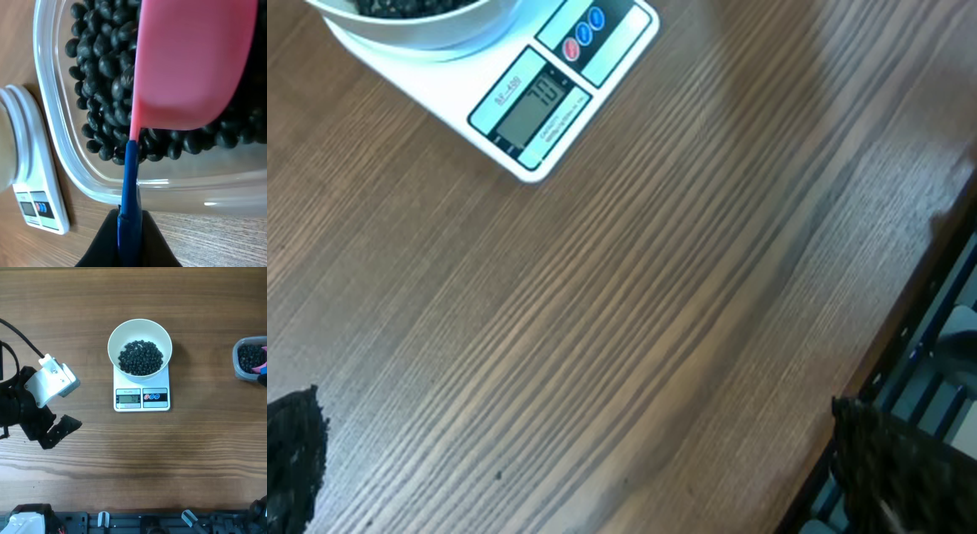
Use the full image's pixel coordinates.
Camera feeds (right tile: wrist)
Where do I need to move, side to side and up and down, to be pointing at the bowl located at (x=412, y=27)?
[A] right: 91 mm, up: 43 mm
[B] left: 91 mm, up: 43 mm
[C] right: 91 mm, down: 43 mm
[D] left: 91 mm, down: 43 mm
B
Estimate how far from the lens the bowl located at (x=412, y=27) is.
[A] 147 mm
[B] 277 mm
B
